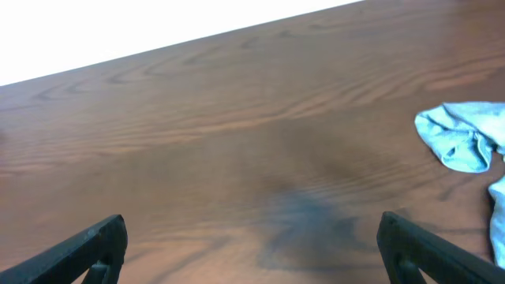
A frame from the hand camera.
[request] From fingertips to the light-blue cloth garment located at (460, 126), what's the distance (inches)?
[reply] 14.5 in
